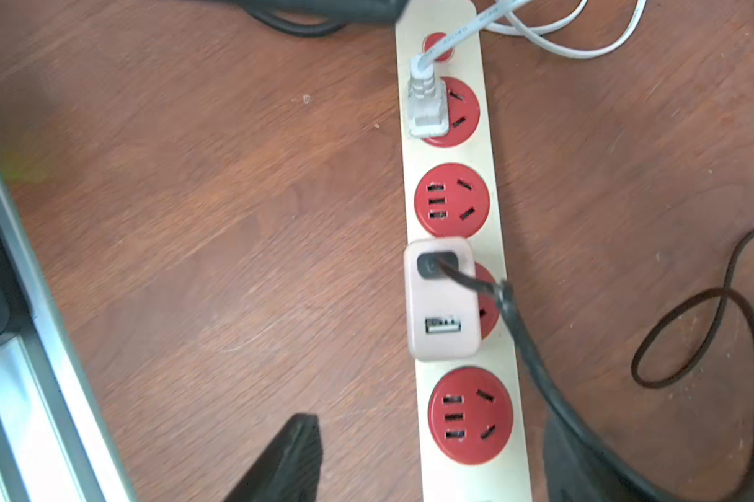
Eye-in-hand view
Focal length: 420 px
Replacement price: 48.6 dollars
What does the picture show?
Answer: A cream power strip with round red sockets lies on a brown wooden surface, with a white plug and a pale pink USB adapter plugged into it and black gripper fingers at the bottom edge.
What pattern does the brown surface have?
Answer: It has a streaky wood-grain pattern.
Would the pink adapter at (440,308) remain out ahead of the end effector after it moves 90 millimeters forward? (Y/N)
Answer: N
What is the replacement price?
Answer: The replacement price is 48.6 dollars.
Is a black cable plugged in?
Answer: Yes, a black cable is.
